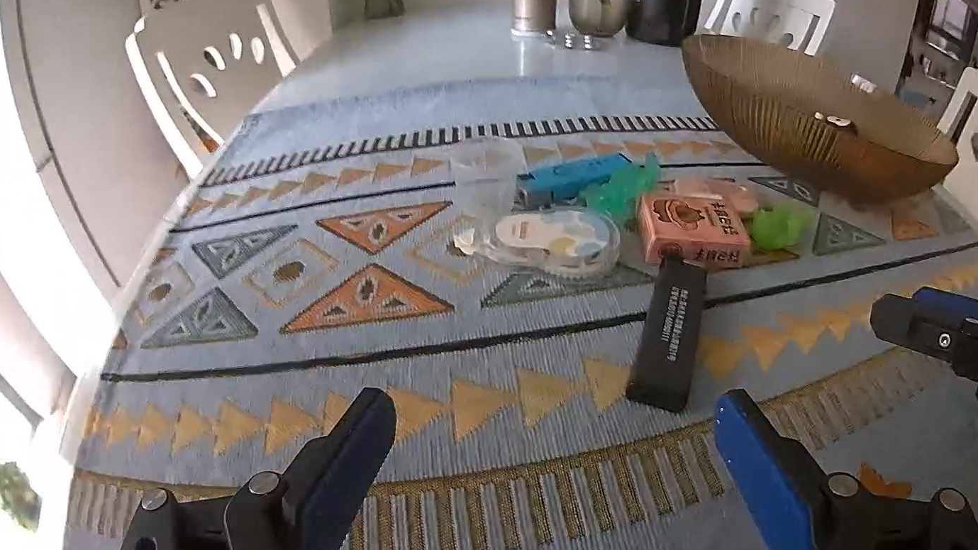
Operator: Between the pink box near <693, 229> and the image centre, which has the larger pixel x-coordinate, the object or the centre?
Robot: the object
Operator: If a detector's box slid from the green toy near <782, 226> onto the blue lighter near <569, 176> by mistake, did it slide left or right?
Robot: left
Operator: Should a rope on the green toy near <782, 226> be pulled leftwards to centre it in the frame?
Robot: yes
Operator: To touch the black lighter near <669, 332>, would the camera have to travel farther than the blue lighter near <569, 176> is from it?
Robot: no
